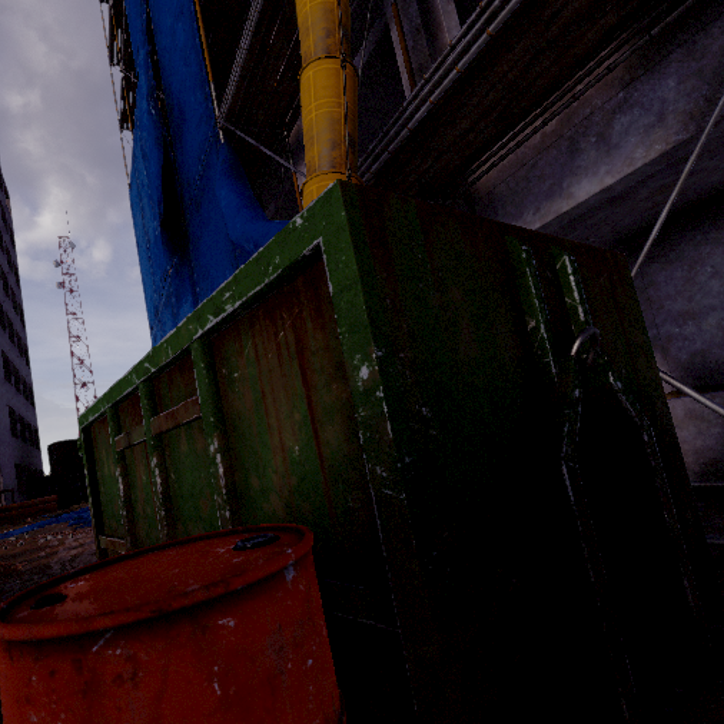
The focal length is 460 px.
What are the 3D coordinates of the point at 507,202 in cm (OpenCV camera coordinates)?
(176, -196, 600)

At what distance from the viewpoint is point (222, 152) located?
9261mm

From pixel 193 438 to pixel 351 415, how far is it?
1.13 metres

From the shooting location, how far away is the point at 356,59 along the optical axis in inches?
343

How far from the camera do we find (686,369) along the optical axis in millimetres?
8190

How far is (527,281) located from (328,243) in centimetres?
75

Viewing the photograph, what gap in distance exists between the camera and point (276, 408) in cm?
152

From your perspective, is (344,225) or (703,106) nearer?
(344,225)

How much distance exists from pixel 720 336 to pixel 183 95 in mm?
12572

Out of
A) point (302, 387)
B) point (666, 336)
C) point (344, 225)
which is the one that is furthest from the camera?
point (666, 336)

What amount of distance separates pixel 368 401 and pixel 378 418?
5 centimetres

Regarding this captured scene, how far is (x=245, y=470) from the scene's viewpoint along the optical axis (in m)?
1.71

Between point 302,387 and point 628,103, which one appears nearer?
point 302,387

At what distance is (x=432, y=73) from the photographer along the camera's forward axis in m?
4.30

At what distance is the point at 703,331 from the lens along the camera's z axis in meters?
7.95

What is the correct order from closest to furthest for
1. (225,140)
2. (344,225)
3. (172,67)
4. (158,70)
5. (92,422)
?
(344,225) → (92,422) → (225,140) → (172,67) → (158,70)

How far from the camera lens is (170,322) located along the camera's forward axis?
1714 cm

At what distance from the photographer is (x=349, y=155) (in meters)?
3.57

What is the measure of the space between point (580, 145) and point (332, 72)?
9.59 feet

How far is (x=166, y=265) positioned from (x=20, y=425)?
31410mm

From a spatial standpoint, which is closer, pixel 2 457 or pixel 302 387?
pixel 302 387

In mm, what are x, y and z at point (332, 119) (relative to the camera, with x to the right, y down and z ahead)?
(-242, -1817, 3562)

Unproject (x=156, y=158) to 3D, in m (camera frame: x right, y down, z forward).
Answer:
(-6.18, -6.05, 13.55)
